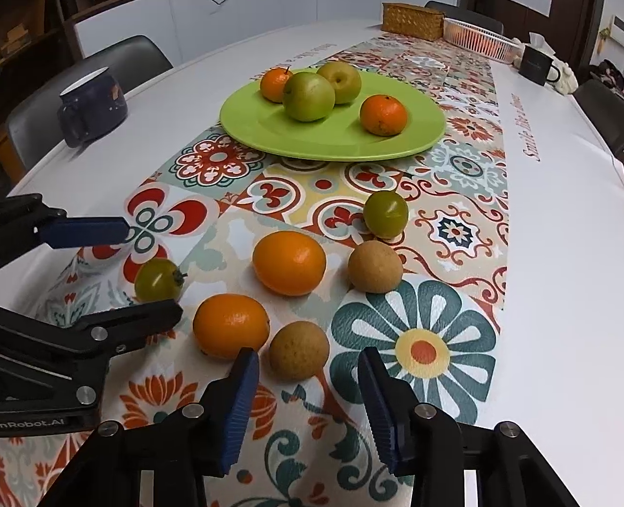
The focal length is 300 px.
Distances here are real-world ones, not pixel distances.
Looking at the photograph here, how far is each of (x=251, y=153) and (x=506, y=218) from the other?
21.8 cm

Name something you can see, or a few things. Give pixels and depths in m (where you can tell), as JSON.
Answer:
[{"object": "dark blue mug", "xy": [93, 103], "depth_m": 0.264}, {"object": "small brown fruit", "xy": [299, 351], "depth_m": 0.116}, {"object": "wicker basket", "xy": [414, 20]}, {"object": "pink basket", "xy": [481, 38]}, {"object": "green plate", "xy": [256, 132], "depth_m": 0.235}, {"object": "orange", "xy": [231, 325], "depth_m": 0.120}]

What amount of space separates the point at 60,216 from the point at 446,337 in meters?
0.225

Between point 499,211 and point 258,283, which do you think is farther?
point 499,211

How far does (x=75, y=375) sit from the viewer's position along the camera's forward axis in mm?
69

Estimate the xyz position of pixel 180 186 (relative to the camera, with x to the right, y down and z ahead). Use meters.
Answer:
(-0.106, -0.056, 0.220)

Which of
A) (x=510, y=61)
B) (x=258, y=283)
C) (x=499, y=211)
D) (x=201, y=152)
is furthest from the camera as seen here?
(x=510, y=61)

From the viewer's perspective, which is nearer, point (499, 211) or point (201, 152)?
point (499, 211)

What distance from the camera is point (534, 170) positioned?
0.244 m

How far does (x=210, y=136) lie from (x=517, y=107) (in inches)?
18.26

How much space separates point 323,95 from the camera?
23.5 centimetres

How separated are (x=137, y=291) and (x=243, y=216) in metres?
0.086

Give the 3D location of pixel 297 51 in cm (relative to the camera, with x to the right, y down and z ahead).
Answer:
(-2.5, -39.1, 47.4)

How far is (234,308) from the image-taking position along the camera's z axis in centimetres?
12.4

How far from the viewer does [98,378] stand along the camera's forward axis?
7.5 cm

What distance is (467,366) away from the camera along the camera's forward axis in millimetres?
130

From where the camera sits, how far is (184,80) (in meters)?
0.406

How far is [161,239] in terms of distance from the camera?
18.6cm
